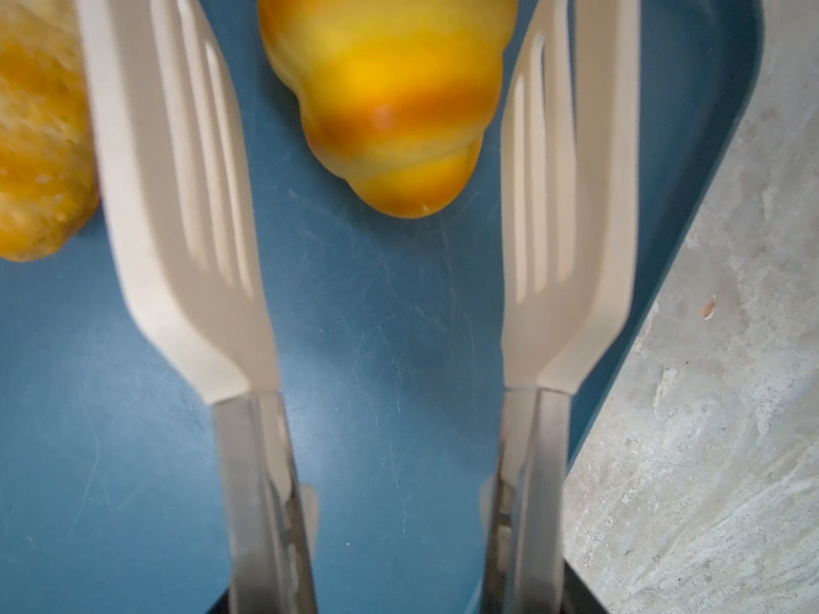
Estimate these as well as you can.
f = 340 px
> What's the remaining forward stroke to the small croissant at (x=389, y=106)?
Projected onto the approach axis, the distance from the fingertips to the small croissant at (x=389, y=106) comes to 3.7 centimetres.
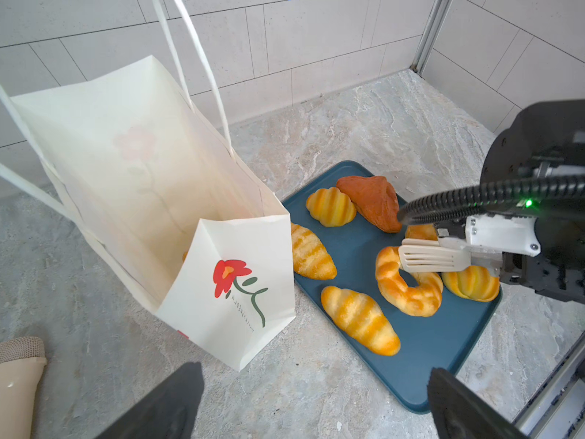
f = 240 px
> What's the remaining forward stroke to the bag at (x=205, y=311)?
Projected onto the approach axis, the distance from the fingertips to the bag at (x=205, y=311) comes to 8.3 centimetres.
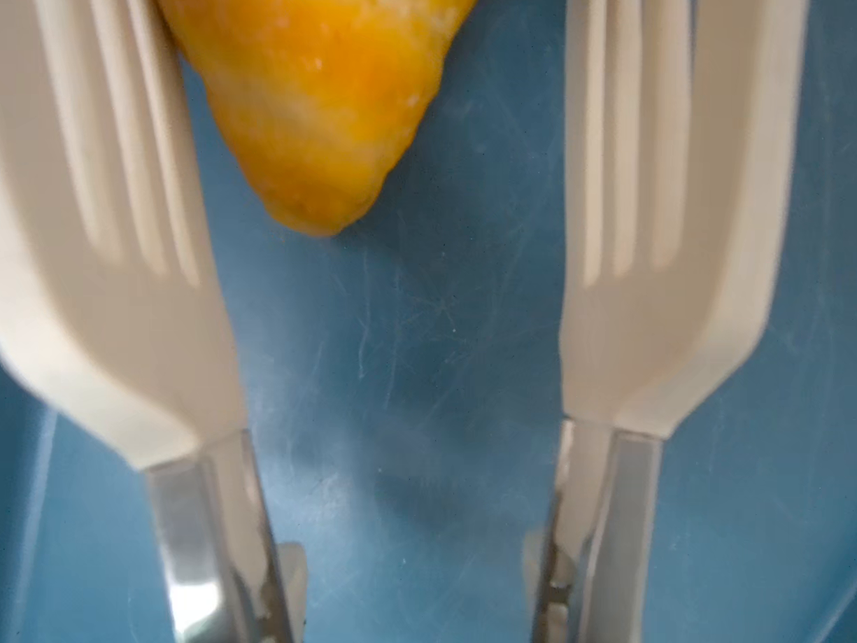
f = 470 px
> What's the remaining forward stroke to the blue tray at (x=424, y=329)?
Projected onto the approach axis, the distance from the fingertips to the blue tray at (x=424, y=329) comes to 4.3 centimetres.
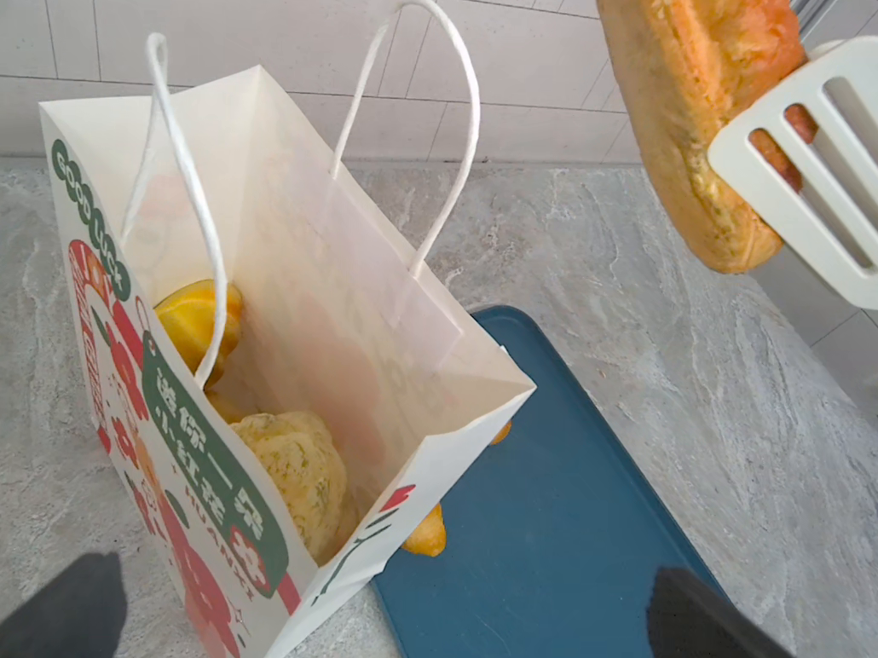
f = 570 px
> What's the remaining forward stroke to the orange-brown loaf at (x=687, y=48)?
Projected onto the approach axis, the distance from the fingertips to the orange-brown loaf at (x=687, y=48) comes to 12.3 centimetres.
